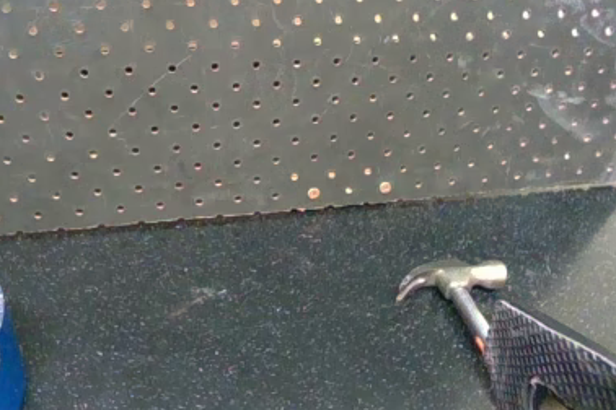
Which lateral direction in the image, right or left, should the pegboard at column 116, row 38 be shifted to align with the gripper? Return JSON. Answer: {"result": "right"}
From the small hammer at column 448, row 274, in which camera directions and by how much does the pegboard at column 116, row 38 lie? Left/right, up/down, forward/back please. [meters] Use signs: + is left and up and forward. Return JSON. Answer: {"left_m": 0.189, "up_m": 0.135, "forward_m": 0.007}
